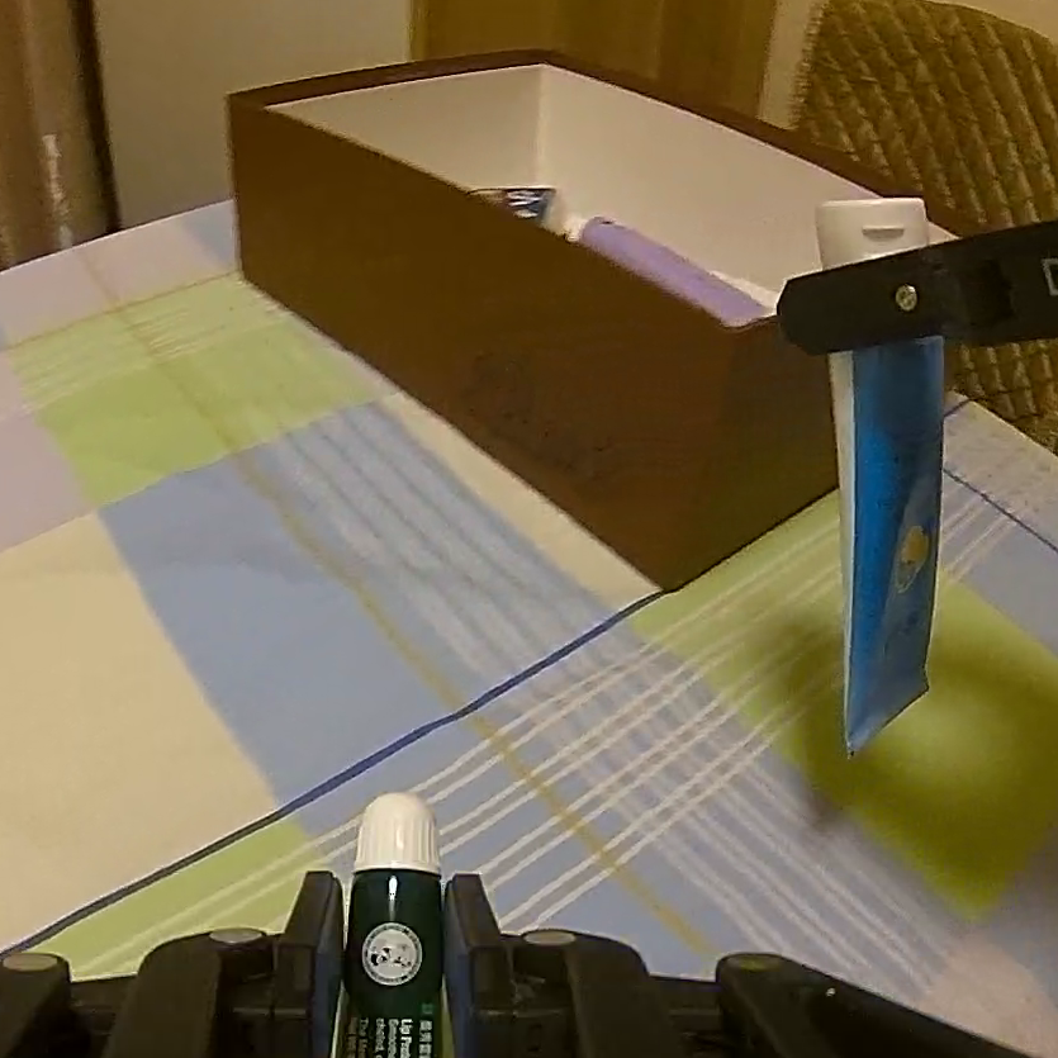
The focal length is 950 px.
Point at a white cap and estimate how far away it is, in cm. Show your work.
Position in the image: (399, 831)
Edge pixels: (358, 831), (436, 834)
Apparent size = sqrt((436 - 358)^2 + (834 - 831)^2) = 78 px
Real size ≈ 1.2 cm
Distance from the camera = focal length * real size / apparent size = 950 * 1.2 / 78 = 14.6 cm
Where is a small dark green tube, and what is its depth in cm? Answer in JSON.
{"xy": [392, 1020], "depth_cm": 12.6}
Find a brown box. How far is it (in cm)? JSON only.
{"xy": [681, 431], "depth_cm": 31.1}
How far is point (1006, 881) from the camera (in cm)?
26.6
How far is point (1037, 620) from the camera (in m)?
0.350
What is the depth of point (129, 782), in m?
0.297
